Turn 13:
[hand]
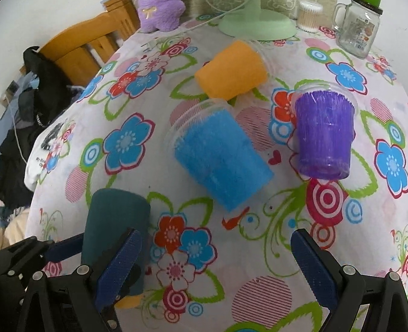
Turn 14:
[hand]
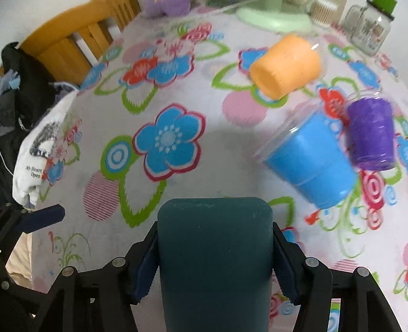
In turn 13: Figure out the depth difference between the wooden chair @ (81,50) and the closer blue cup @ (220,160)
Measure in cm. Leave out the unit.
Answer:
39.5
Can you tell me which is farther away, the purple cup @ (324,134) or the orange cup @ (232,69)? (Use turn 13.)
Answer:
orange cup
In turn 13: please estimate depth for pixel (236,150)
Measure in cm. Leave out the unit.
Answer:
14.0
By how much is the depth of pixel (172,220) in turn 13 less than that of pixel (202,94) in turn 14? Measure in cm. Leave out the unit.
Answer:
4.0
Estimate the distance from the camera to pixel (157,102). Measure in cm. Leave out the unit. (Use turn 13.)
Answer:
26.3
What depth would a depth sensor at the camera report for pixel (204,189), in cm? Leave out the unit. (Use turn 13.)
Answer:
19.3
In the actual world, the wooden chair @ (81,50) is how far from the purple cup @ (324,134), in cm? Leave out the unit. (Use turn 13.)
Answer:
86.7
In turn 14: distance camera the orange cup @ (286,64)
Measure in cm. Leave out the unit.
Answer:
16.7
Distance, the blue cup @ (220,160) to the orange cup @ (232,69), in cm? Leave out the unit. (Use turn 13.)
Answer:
11.8
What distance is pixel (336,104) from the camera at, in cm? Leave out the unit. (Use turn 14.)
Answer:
20.3
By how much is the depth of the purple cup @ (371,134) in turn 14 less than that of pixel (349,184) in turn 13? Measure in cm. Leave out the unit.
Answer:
2.7
